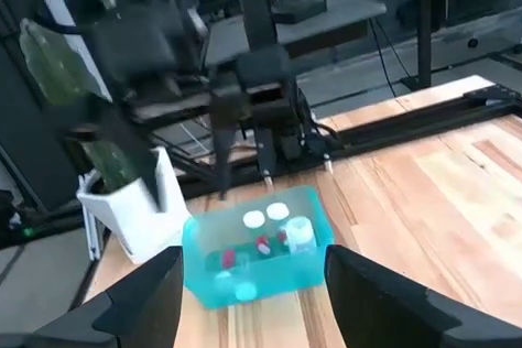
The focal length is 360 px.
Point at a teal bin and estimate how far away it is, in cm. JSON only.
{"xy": [263, 275], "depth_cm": 40.6}
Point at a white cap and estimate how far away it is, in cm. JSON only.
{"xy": [253, 219], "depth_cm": 46.9}
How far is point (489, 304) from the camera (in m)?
0.342
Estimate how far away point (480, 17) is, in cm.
298.2
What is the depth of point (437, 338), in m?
0.058
